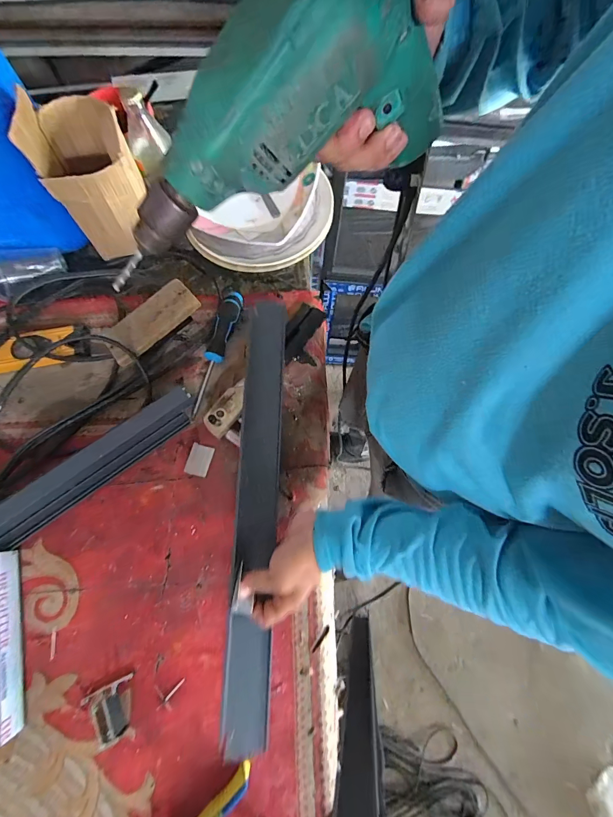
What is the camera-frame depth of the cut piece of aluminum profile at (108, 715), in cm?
38.0
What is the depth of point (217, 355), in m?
0.497
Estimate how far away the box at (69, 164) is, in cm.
49.3
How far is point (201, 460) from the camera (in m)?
0.476
